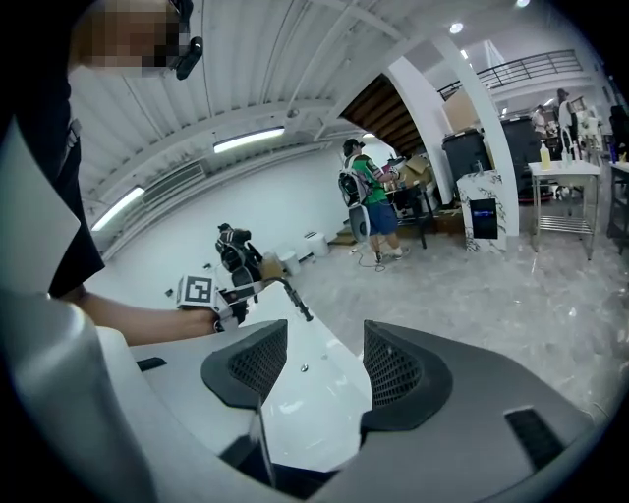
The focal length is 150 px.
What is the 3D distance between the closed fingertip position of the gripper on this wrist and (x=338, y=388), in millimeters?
471

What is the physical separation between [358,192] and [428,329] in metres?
1.47

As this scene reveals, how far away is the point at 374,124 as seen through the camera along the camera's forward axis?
2.67 metres

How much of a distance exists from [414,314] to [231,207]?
358.8cm

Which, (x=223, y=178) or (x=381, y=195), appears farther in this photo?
(x=223, y=178)

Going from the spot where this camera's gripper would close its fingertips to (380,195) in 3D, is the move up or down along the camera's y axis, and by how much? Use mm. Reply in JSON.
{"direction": "up", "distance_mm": 685}

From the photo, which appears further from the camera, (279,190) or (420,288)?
(279,190)

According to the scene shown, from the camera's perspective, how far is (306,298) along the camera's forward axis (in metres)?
2.11

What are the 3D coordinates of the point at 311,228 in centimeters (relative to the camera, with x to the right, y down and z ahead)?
(-31.8, -57.8, 379.0)

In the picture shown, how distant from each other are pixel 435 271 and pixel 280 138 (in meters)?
3.73

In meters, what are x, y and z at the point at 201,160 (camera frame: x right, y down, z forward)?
(-2.273, -1.690, 2.068)

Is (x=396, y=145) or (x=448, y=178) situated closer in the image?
(x=448, y=178)

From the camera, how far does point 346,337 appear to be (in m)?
1.20

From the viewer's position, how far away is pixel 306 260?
3.64 metres

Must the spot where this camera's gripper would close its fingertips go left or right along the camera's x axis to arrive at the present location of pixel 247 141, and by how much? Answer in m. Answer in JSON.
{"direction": "left", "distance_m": 1.181}

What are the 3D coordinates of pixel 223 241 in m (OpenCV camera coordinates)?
(-1.432, -0.138, 1.897)

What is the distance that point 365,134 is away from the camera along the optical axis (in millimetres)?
3694

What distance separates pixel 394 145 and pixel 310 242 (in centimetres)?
336.7

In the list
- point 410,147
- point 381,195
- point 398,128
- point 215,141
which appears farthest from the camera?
point 410,147

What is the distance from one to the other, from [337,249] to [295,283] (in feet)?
4.20

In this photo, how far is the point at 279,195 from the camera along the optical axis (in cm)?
334.5

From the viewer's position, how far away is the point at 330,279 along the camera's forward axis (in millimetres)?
2287

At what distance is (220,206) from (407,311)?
3.64 metres

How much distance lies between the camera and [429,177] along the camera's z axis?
1952mm

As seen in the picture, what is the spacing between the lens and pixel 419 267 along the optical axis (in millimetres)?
1558

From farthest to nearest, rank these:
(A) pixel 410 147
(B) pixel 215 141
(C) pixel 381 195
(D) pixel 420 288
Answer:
(A) pixel 410 147 > (B) pixel 215 141 > (C) pixel 381 195 > (D) pixel 420 288

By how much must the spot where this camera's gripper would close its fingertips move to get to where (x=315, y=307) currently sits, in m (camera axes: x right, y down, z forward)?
(-0.086, 0.664, 1.683)
